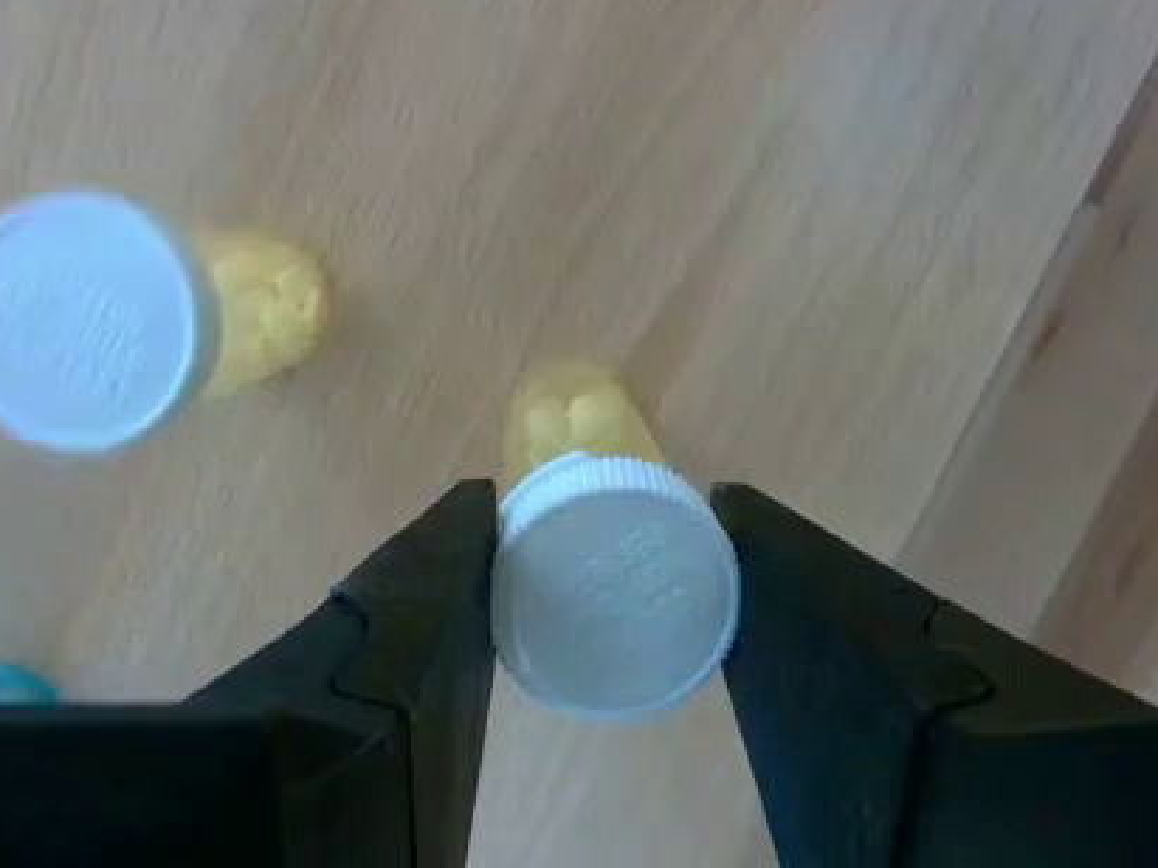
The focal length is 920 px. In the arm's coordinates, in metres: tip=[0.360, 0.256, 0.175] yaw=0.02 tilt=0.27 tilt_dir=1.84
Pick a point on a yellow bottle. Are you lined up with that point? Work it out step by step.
Yellow bottle: at (601, 573)
Where the gripper would land: (620, 527)
Offset right in the picture ~ -0.002 m
Offset up in the picture ~ 0.001 m
Picture right, in the arm's axes = (cos(yaw), sin(yaw)) = (cos(0.02), sin(0.02)) = (1.000, 0.020)
Picture up, in the arm's axes = (-sin(yaw), cos(yaw)) = (-0.020, 1.000)
Move = offset right * picture right + offset up * picture up = -0.002 * (1.000, 0.020) + 0.001 * (-0.020, 1.000) = (-0.002, 0.001) m
New position = tip + move = (0.360, 0.256) + (-0.002, 0.001) = (0.358, 0.257) m
Distance to move = sqrt((-0.002)**2 + 0.001**2) = 0.002 m
Lined up (within 0.02 m)? 0.002 < 0.02, so yes
